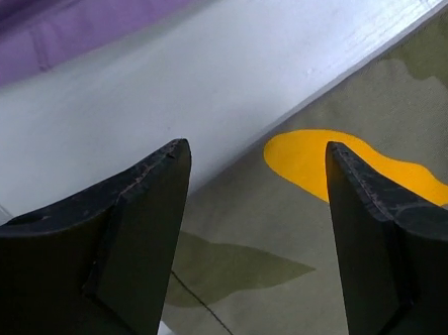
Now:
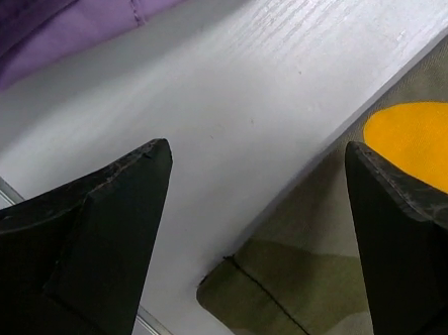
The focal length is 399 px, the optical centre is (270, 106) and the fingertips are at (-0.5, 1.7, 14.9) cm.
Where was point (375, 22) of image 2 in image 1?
[288, 55]
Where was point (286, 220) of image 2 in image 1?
[190, 213]
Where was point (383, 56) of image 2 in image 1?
[292, 85]
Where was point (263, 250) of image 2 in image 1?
[179, 237]
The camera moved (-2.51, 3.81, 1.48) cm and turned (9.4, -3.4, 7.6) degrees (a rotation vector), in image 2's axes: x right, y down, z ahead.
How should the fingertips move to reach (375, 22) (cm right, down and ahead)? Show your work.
Same point in image 1: (288, 55)
Lens distortion: small
With the camera's turn undone = (288, 55) rotated by (-9.4, 3.4, -7.6) degrees = (309, 117)
Parallax in y = 117 - 22 = 95 px
Pixels from centre = 117 - 106 = 11 px
Depth = (focal length * move down - pixels from centre * move ahead) / parallax = (399 * 3.81 - 11 * 1.48) / 95 = (1520.19 - 16.28) / 95 = 1503.91 / 95 = 15.8 cm
Right of the camera = (x - centre x) * depth / focal length = (375 - 270) * 15.8 / 399 = 4.2 cm
Down from the camera = (y - centre y) * depth / focal length = (22 - 106) * 15.8 / 399 = -3.3 cm
From the fingertips = (right, down, depth) - fingertips = (4.2, -3.3, 15.8) - (-0.5, 1.7, 14.9) = (4.7, -5.0, 0.9) cm
Is that point where the fingertips would close? no
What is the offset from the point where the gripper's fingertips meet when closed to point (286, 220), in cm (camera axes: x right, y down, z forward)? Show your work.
Same point in image 1: (190, 213)
Lens distortion: small
With the camera's turn undone = (190, 213) rotated by (-9.4, 3.4, -7.6) degrees = (230, 294)
Parallax in y = 294 - 220 = 74 px
Pixels from centre = 294 - 106 = 188 px
Depth = (focal length * move down - pixels from centre * move ahead) / parallax = (399 * 3.81 - 188 * 1.48) / 74 = (1520.19 - 278.24) / 74 = 1241.95 / 74 = 16.8 cm
Right of the camera = (x - centre x) * depth / focal length = (286 - 270) * 16.8 / 399 = 0.7 cm
Down from the camera = (y - centre y) * depth / focal length = (220 - 106) * 16.8 / 399 = 4.8 cm
From the fingertips = (right, down, depth) - fingertips = (0.7, 4.8, 16.8) - (-0.5, 1.7, 14.9) = (1.2, 3.1, 1.9) cm
Is that point where the fingertips would close? no
